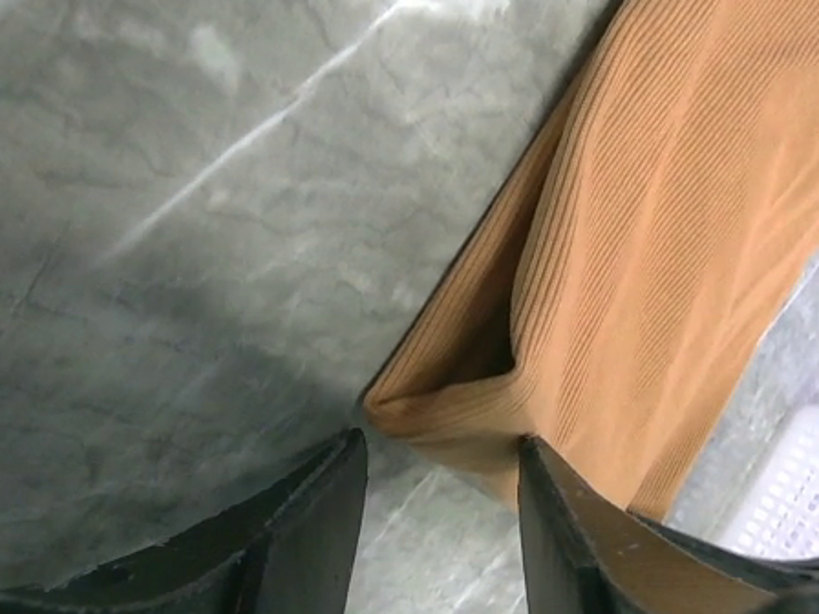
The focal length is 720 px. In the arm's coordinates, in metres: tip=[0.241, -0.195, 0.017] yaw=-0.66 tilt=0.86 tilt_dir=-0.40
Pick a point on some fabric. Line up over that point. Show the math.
Fabric: pixel (754, 84)
Going straight down, the gripper lands at: (433, 447)
Offset right in the image ≈ 0.105 m
Offset up in the image ≈ 0.051 m
Image right, in the arm's axes = (cos(yaw), sin(yaw)) = (cos(-0.66), sin(-0.66)) = (0.790, -0.613)
Image up, in the arm's axes = (-sin(yaw), cos(yaw)) = (0.613, 0.790)
Move = offset right × image right + offset up × image up = 0.105 × (0.790, -0.613) + 0.051 × (0.613, 0.790) = (0.114, -0.024) m
Target = tip + move = (0.241, -0.195) + (0.114, -0.024) = (0.355, -0.219) m
Length of the move = √(0.114² + (-0.024)²) = 0.116 m
Lined up before moving (within 0.02 m)? 0.116 ≥ 0.02, so no
